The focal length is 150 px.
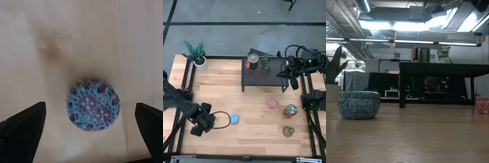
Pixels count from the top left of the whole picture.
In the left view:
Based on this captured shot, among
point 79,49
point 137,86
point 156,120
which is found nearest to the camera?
point 156,120

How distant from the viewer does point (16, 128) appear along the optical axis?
66 mm

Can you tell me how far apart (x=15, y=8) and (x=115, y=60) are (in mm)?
135

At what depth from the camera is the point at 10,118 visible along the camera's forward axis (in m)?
0.076

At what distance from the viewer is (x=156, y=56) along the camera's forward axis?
7.95 inches

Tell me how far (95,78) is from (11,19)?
0.410 feet

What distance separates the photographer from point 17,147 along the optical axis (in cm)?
6.7

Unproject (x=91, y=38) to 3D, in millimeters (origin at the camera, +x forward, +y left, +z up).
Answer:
(190, -12, 52)

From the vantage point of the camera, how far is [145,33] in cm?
19.2

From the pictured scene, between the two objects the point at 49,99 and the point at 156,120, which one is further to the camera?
the point at 49,99

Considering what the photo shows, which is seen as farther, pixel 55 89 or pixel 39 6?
pixel 55 89

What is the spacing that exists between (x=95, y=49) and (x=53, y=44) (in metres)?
0.052

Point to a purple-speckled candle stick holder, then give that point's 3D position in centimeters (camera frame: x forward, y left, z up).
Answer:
[92, 104], at (17.1, -1.2, -2.6)

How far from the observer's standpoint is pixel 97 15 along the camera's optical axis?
183 mm

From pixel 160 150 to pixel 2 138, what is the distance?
7.6 centimetres

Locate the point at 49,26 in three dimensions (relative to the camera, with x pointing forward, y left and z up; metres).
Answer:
(0.183, 0.038, 0.066)

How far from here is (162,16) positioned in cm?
18.8

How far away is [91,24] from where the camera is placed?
0.185 m
